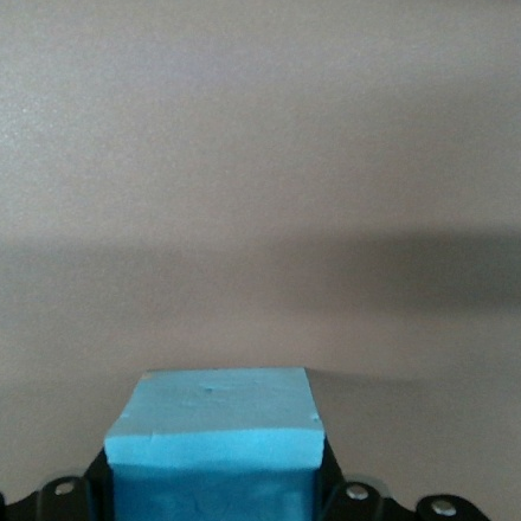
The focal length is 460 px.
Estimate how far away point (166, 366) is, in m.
0.175
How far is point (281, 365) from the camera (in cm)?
17.5
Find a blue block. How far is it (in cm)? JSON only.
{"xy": [213, 449], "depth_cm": 12.5}
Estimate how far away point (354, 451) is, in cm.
18.2
